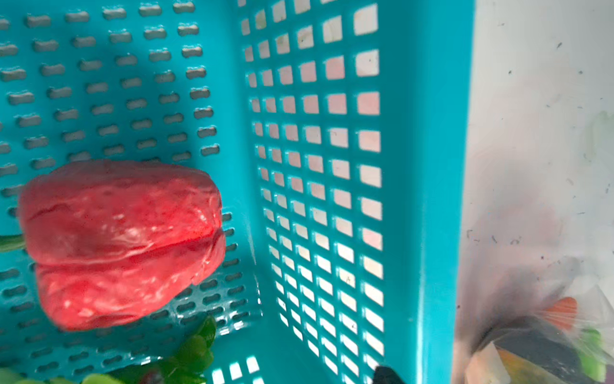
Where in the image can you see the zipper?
The camera can't see the zipper from here.
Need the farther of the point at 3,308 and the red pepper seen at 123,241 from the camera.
The point at 3,308 is the more distant one.
